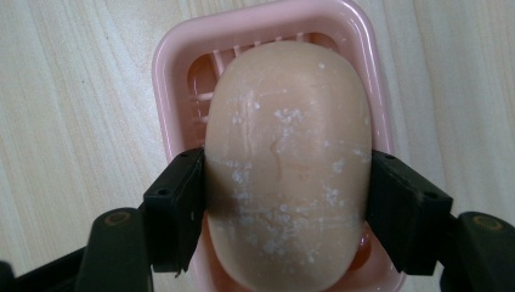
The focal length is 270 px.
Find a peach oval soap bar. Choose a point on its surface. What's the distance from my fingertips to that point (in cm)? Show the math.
Where the fingertips would meet: at (277, 161), depth ≈ 11.2 cm
Peach oval soap bar: at (288, 136), depth ≈ 7.1 cm
Forward = object depth - fingertip depth = 7.1 - 11.2 = -4.1 cm
Right of the fingertips ≈ 0.0 cm
Down from the fingertips ≈ -0.9 cm
Total distance = sqrt(forward^2 + right^2 + down^2) = sqrt((-4.1)^2 + 0.0^2 + (-0.9)^2) = 4.2 cm
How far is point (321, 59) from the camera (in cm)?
7.4
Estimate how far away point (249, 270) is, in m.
0.081
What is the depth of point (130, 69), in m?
0.135
